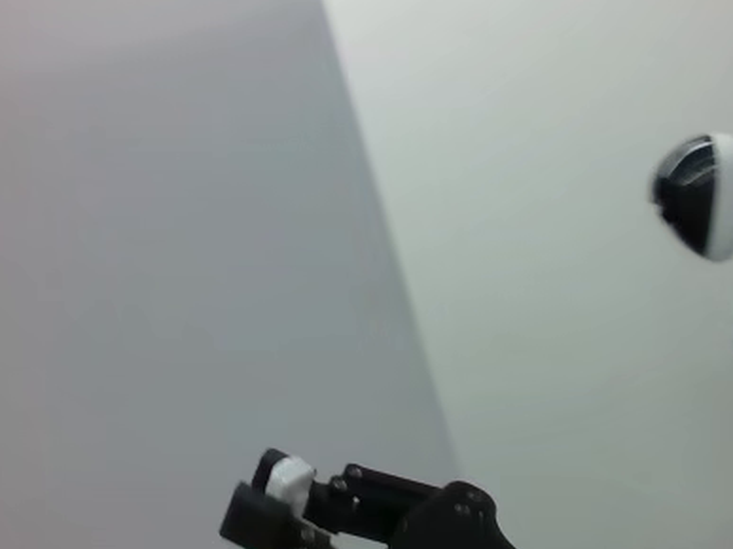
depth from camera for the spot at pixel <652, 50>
That's 2.7 metres.

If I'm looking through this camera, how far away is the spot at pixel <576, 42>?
It's roughly 2.8 metres from the lens.

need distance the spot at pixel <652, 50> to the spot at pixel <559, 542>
My estimate is 1.2 metres.

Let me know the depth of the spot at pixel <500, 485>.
Estimated at 2.8 metres.

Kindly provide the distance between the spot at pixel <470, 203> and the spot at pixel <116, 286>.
The distance is about 2.0 metres.

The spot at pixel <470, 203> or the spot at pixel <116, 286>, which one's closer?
Closer: the spot at pixel <116, 286>

